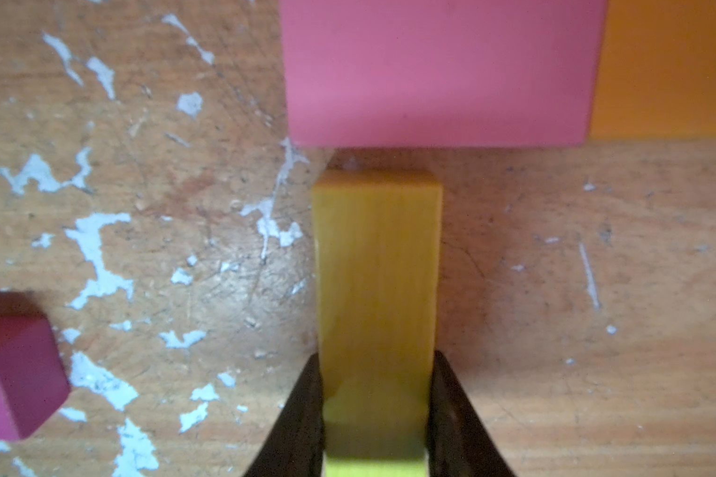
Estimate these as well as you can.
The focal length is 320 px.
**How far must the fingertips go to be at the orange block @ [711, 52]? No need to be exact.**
106 mm.

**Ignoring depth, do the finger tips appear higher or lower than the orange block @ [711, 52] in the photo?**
Lower.

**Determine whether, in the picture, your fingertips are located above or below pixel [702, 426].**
Above.

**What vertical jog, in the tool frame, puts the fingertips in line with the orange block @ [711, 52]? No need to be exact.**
Up: 83 mm.

